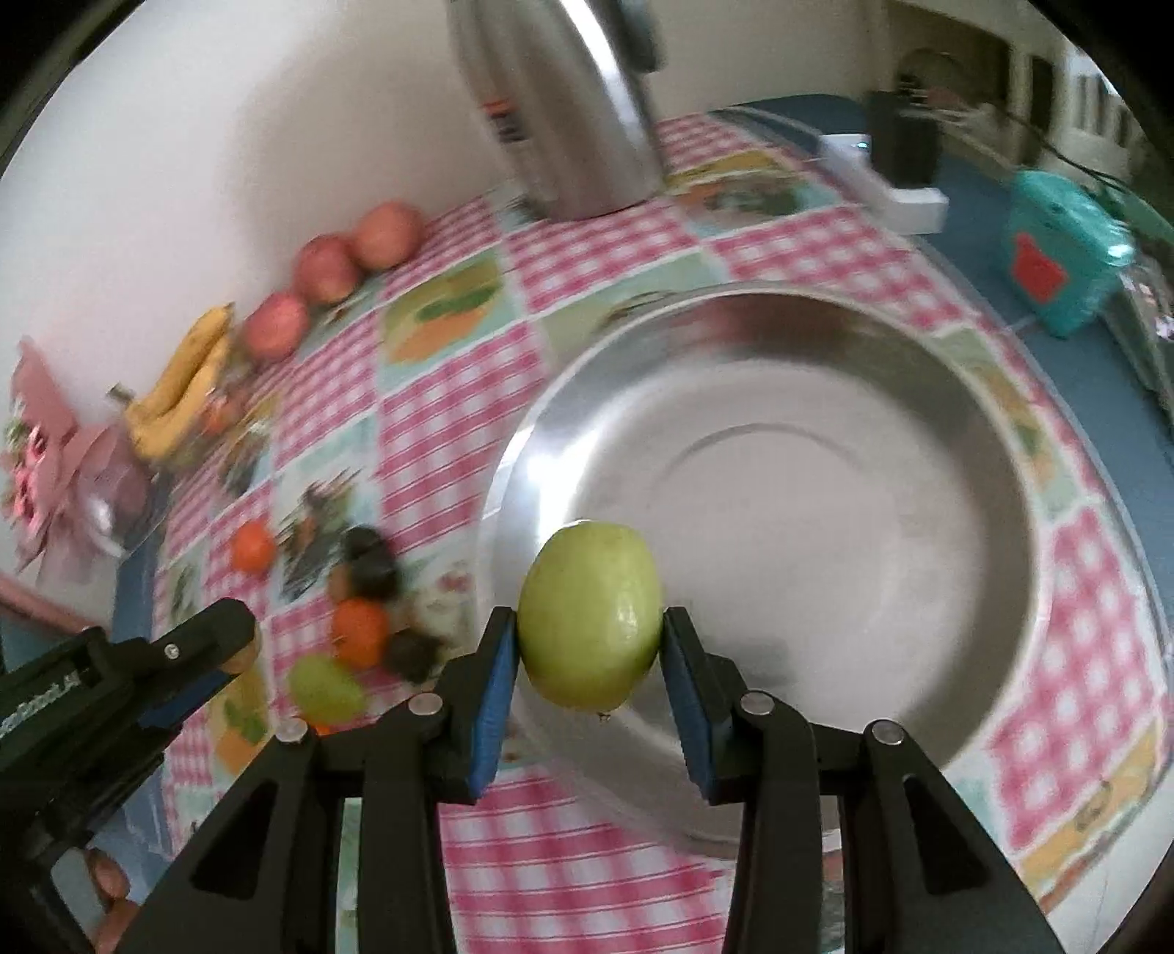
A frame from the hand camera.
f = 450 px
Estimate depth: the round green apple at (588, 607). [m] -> 0.107
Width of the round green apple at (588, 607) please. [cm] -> 3.7
